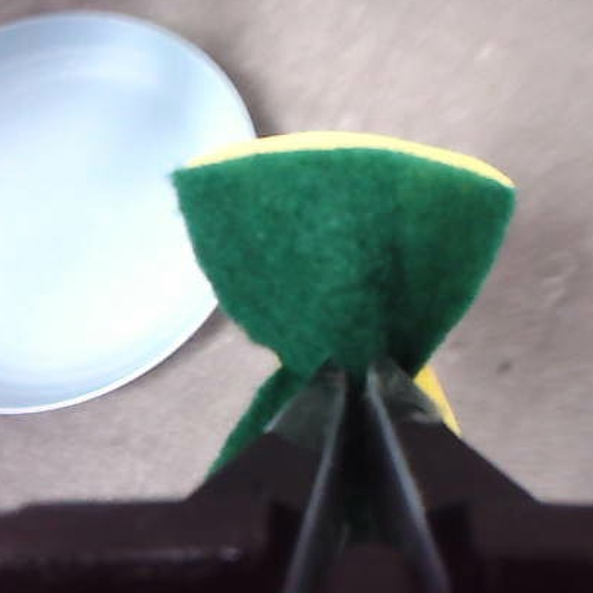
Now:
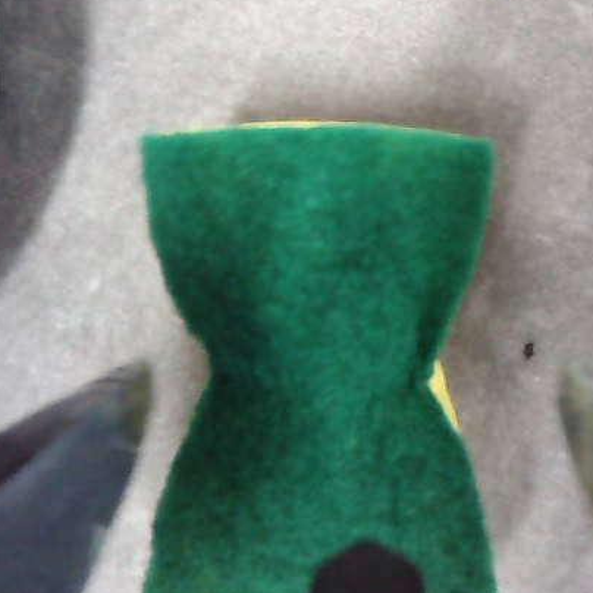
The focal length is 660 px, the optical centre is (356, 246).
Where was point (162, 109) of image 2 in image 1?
hidden
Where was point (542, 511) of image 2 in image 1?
[512, 452]
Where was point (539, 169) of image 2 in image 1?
[511, 276]
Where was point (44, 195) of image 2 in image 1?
hidden
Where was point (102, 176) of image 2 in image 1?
hidden
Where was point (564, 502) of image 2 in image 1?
[523, 448]
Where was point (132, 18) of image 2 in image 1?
hidden
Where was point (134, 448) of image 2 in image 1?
on the gripper
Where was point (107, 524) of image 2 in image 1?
on the gripper
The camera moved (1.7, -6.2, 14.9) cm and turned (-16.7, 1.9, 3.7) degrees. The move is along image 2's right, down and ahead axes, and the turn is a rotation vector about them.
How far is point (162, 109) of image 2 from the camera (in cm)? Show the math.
Match in image 1: hidden, so can't triangulate
Estimated depth ~ 16.0 cm
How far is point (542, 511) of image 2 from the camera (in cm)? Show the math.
Match in image 1: (512, 452)
Lens distortion: small
Without the rotation = (512, 452) rotated by (16.7, -1.9, -3.7) degrees = (489, 244)
Parallax in y = 244 - 511 = -267 px
Pixels from centre = 244 - 246 = -2 px
Depth = (focal length * move down - pixels from centre * move ahead) / parallax = (660 * (-6.2) - (-2) * 14.9) / (-267) = (-4092 - (-29.8)) / (-267) = -4062.2 / (-267) = 15.2 cm
